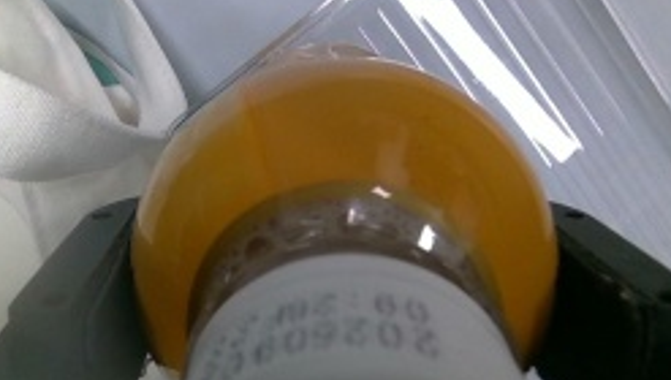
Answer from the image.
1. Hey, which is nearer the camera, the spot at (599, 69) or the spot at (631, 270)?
spot at (631, 270)
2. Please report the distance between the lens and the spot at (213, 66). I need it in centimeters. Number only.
24.3
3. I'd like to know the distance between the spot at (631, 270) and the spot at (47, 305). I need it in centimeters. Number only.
7.8
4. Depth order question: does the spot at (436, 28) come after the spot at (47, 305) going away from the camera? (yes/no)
Yes.
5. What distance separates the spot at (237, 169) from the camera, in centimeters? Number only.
7.8
